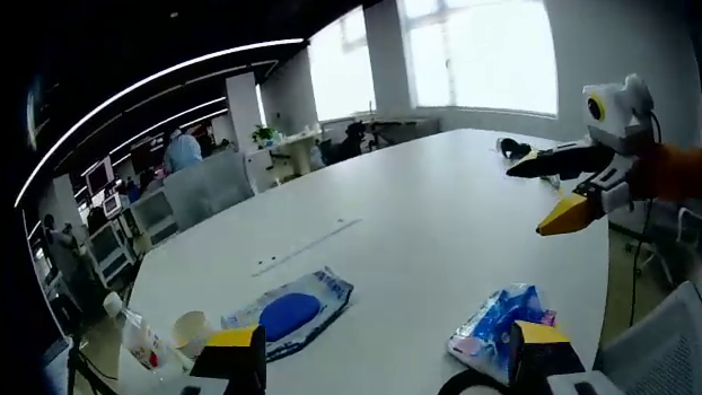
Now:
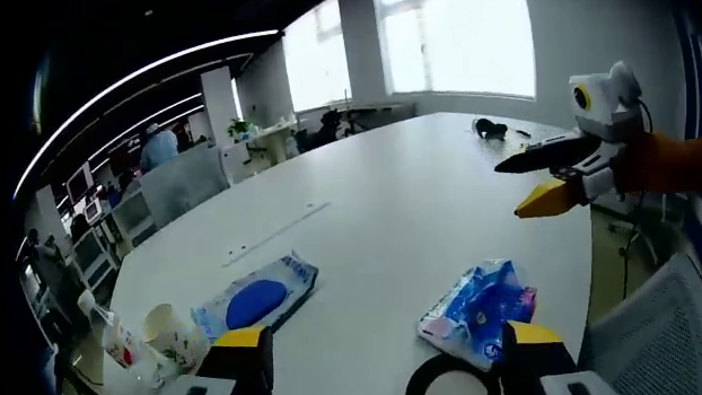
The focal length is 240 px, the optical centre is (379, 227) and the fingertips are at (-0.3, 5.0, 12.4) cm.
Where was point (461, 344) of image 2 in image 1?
[488, 362]
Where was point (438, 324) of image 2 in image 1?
[467, 343]
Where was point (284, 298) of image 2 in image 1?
[318, 312]
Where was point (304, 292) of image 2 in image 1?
[338, 307]
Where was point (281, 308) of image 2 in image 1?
[315, 322]
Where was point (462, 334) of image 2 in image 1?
[489, 353]
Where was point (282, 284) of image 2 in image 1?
[316, 299]
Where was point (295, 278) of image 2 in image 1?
[328, 292]
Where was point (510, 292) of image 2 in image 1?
[532, 315]
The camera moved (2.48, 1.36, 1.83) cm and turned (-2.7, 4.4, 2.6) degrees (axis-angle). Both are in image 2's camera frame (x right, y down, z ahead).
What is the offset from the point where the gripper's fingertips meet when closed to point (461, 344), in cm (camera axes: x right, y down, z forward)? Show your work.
In image 1: (488, 362)
Lens distortion: too large to triangulate
Estimated depth ≈ 20.1 cm
Right of the camera ≈ 7.9 cm
Down from the camera ≈ 11.3 cm
From the fingertips = (right, down, depth) - fingertips = (7.9, 11.3, 20.1) - (-0.3, 5.0, 12.4) = (8.2, 6.3, 7.7) cm
Would closing now pinch that exact spot? no
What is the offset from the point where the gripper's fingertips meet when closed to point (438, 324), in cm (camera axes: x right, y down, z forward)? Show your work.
In image 1: (467, 343)
Lens distortion: too large to triangulate
Estimated depth ≈ 22.4 cm
Right of the camera ≈ 6.0 cm
Down from the camera ≈ 9.8 cm
From the fingertips = (right, down, depth) - fingertips = (6.0, 9.8, 22.4) - (-0.3, 5.0, 12.4) = (6.3, 4.8, 10.0) cm
Would closing now pinch that exact spot? no
